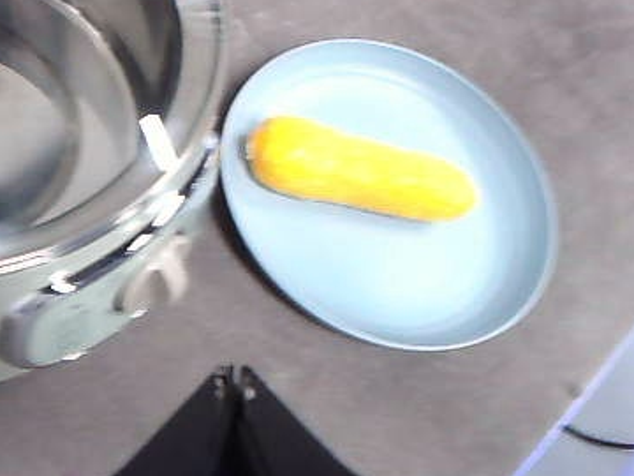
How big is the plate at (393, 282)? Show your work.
True span ~ 20.2 cm
Edges: (238, 97), (539, 297)
Span in the image = sqrt((539 - 238)**2 + (297 - 97)**2) = 361 px
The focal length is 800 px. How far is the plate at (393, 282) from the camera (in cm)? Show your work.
Distance from the camera = focal length * true span / span in the image = 800 * 20.2 / 361 = 44.8 cm
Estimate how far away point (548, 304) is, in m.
0.475
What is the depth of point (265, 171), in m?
0.440
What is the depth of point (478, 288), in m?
0.455
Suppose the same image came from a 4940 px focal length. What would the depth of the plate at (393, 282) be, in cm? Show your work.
Distance from the camera = focal length * true span / span in the image = 4940 * 20.2 / 361 = 276.4 cm
